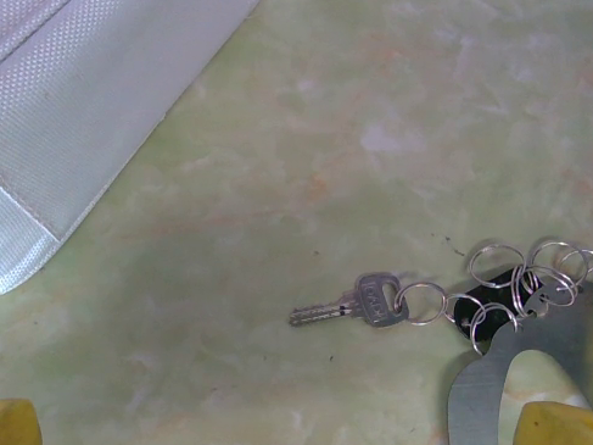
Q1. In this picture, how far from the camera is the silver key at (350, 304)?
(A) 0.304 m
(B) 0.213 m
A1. (B) 0.213 m

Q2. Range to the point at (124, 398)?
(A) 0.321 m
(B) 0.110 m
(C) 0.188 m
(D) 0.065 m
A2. (C) 0.188 m

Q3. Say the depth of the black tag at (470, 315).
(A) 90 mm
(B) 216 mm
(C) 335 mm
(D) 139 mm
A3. (B) 216 mm

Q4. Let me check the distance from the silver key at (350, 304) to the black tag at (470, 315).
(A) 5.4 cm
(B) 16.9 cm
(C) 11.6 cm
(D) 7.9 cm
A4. (A) 5.4 cm

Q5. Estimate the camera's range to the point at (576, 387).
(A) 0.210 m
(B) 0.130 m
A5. (A) 0.210 m

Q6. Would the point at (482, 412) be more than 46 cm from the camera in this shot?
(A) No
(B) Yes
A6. (A) No

